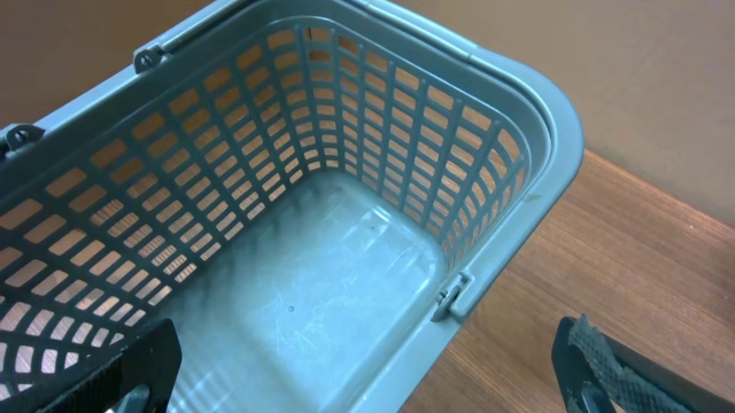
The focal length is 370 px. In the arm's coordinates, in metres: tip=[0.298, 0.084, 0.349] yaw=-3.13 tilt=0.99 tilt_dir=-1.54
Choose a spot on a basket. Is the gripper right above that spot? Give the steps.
Basket: pixel (287, 193)
Going straight down, the gripper lands at: (370, 377)
Offset right in the picture ~ -0.114 m
Offset up in the picture ~ 0.249 m
Picture right, in the arm's axes = (cos(yaw), sin(yaw)) = (cos(-3.13), sin(-3.13)) = (-1.000, -0.012)
Picture up, in the arm's axes = (-sin(yaw), cos(yaw)) = (0.012, -1.000)
Move = offset right * picture right + offset up * picture up = -0.114 * (-1.000, -0.012) + 0.249 * (0.012, -1.000) = (0.117, -0.248) m
Target = tip + move = (0.298, 0.084) + (0.117, -0.248) = (0.415, -0.164) m
Length of the move = sqrt(0.117**2 + (-0.248)**2) = 0.274 m
Lined up (within 0.02 m)? 0.274 >= 0.02, so no
